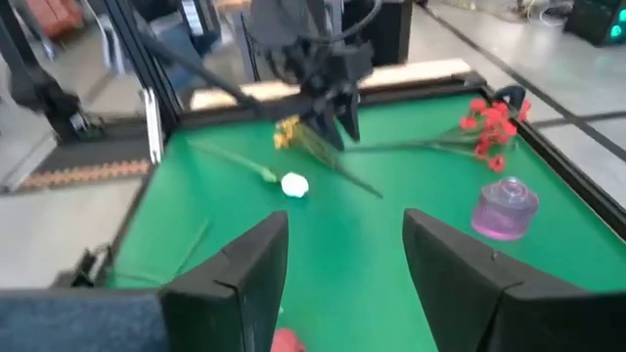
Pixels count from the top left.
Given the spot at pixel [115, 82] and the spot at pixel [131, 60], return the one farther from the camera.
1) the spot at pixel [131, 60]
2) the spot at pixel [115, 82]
2) the spot at pixel [115, 82]
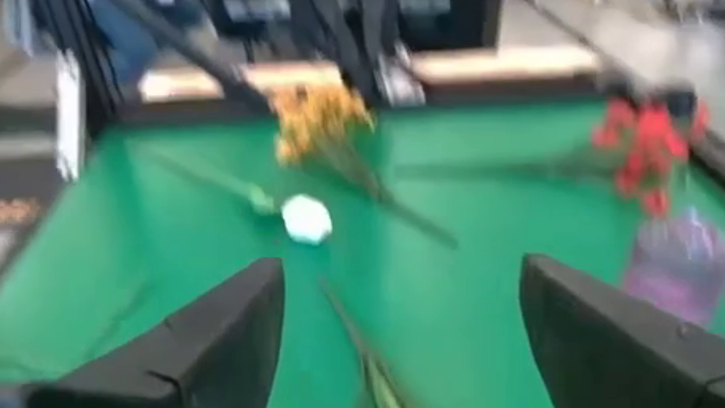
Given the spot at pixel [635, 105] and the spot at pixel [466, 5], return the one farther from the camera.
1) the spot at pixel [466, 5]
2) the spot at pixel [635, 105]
1) the spot at pixel [466, 5]
